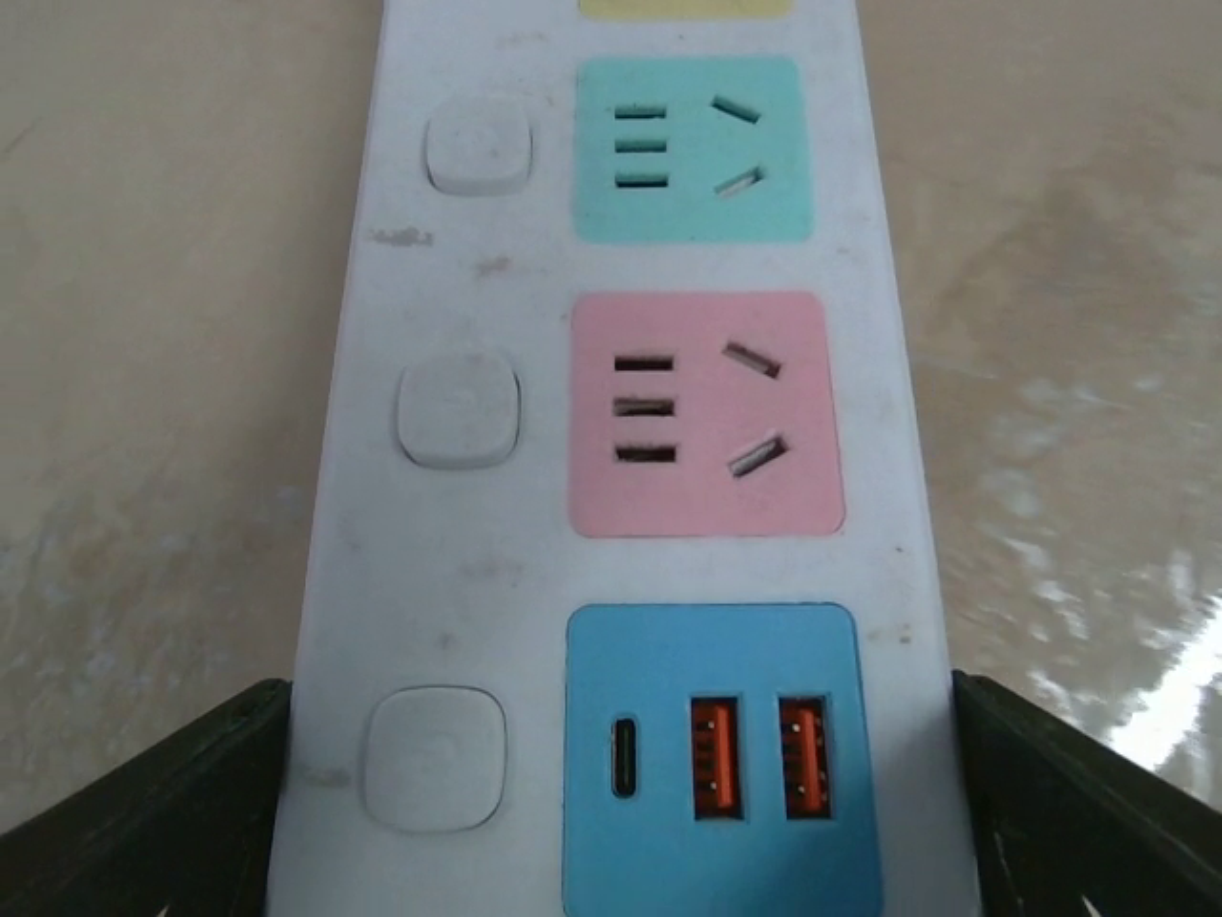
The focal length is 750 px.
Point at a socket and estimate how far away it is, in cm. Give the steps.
Position in the image: (694, 148)
Edges: (577, 149), (806, 149)
Apparent span = 806 - 577 = 229 px
Real span ~ 3.3 cm
Depth = focal length * real span / apparent span = 750 * 3.3 / 229 = 10.8 cm
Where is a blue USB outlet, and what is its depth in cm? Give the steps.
Position in the image: (718, 791)
Edges: (566, 760), (869, 760)
Apparent span = 869 - 566 = 303 px
Real span ~ 3.3 cm
Depth = focal length * real span / apparent span = 750 * 3.3 / 303 = 8.2 cm
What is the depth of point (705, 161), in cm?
10.6
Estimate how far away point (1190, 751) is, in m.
0.130
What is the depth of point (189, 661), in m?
0.159
